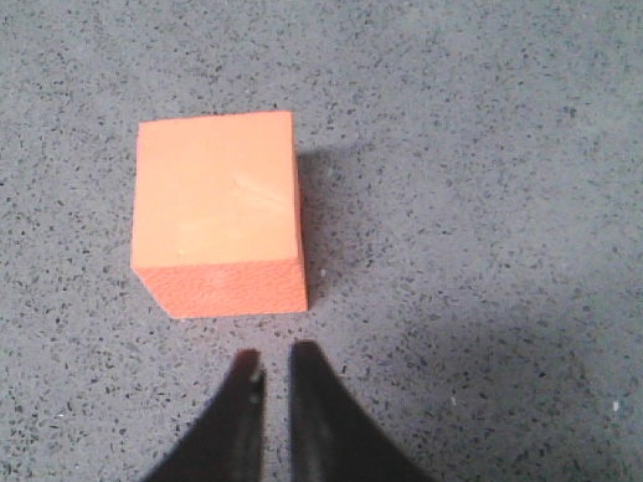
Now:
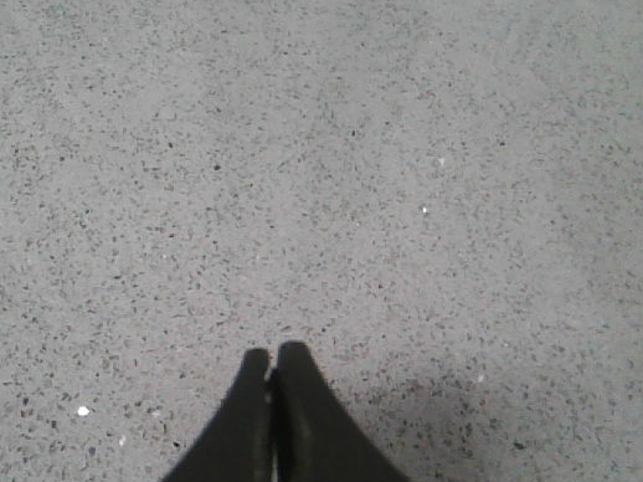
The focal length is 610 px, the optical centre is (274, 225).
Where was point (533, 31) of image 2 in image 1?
out of view
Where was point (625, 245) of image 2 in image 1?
out of view
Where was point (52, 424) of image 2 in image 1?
out of view
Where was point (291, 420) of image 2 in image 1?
on the gripper
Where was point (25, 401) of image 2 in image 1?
out of view
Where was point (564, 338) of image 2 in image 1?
out of view
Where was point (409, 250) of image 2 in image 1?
out of view
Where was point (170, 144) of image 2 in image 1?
hidden
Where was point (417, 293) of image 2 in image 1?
out of view
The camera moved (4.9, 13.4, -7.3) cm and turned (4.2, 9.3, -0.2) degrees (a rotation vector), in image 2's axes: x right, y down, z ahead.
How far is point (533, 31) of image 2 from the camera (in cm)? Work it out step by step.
Match in image 1: out of view, so can't triangulate
Depth ≈ 37.3 cm
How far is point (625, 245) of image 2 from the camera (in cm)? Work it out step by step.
Match in image 1: out of view, so can't triangulate
Depth ≈ 29.7 cm
